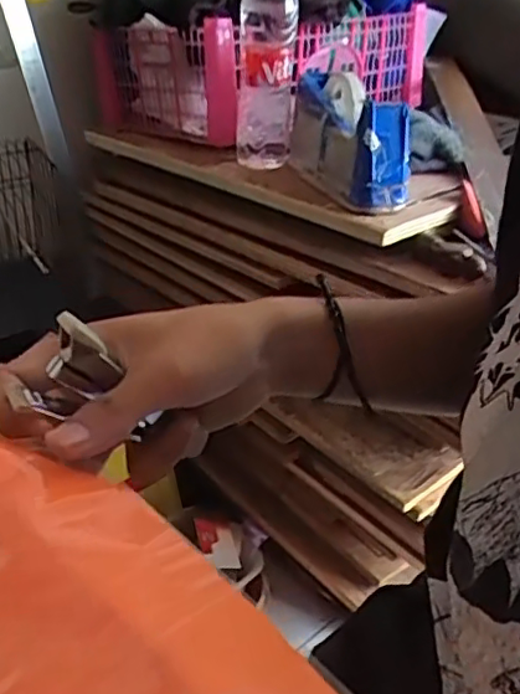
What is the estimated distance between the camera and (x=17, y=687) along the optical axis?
0.631ft

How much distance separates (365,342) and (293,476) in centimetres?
66.8

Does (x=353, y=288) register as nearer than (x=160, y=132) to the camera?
Yes

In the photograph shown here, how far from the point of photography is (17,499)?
250 millimetres

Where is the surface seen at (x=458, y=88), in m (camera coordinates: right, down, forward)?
(0.277, -0.357, 1.000)

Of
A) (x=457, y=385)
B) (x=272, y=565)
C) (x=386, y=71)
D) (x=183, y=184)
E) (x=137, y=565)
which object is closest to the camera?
(x=137, y=565)

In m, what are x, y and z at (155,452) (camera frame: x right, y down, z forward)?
(-0.048, 0.049, 0.314)

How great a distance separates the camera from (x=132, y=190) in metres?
0.972

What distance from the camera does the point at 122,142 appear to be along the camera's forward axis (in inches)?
37.66

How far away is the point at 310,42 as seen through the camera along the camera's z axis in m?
0.868

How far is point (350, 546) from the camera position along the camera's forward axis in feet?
3.180

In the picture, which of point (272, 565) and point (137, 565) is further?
point (272, 565)

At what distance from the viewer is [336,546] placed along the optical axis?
99.3 centimetres

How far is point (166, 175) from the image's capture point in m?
0.886

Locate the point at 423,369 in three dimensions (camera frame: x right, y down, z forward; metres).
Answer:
(0.095, 0.014, 0.400)

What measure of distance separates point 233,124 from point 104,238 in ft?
1.054

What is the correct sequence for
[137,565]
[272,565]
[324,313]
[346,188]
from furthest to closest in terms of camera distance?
[272,565] > [346,188] > [324,313] > [137,565]

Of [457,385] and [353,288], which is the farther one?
[353,288]

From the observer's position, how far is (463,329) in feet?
1.327

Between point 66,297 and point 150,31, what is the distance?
36.1 centimetres

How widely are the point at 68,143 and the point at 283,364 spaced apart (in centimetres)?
75.1

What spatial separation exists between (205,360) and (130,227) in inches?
29.60

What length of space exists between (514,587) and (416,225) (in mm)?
472
